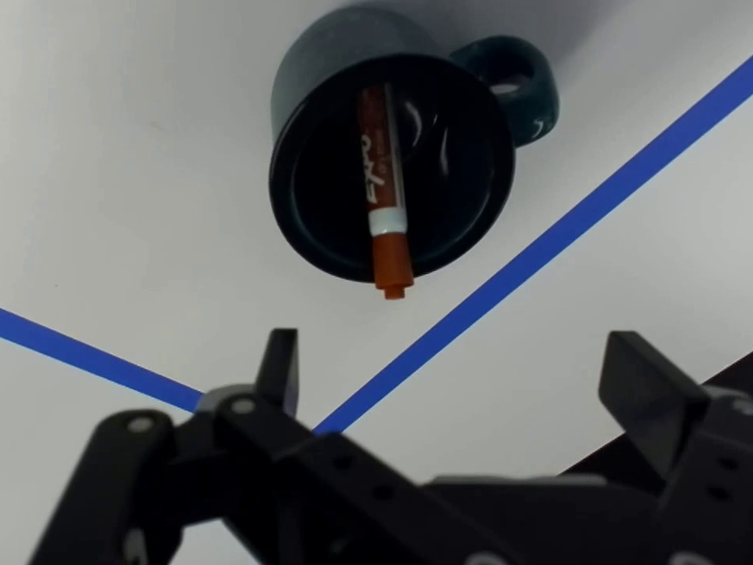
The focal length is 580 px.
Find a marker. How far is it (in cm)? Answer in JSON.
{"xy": [376, 114], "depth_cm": 25.7}
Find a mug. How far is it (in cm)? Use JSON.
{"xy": [478, 99], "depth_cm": 22.0}
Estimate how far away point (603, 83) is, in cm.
32.1
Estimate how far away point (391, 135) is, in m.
0.257
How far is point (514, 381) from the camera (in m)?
0.479
